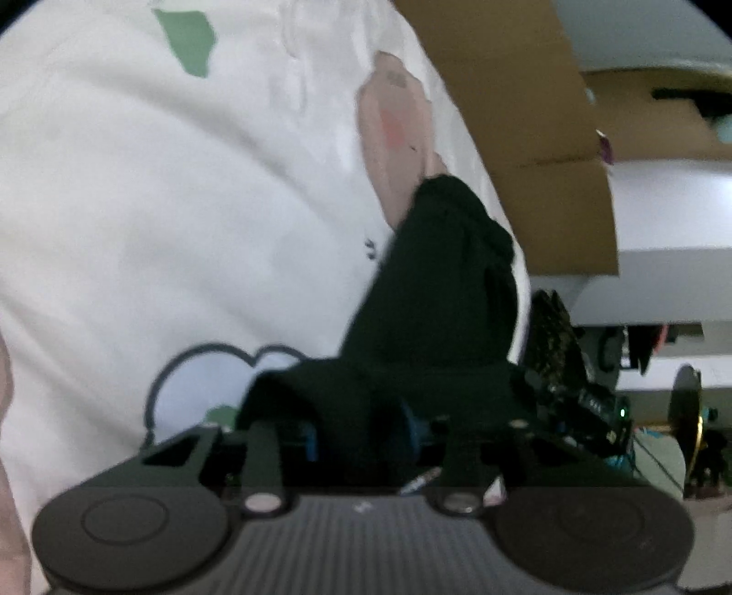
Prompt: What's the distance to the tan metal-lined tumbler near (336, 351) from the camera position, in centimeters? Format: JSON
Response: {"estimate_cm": null}

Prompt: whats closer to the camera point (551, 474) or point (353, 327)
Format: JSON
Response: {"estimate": "point (551, 474)"}

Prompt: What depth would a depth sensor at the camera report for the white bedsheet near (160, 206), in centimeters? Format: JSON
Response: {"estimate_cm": 11.6}

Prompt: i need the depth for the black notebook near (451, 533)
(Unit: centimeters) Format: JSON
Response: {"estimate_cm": null}

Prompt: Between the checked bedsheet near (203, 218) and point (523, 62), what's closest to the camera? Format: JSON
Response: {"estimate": null}

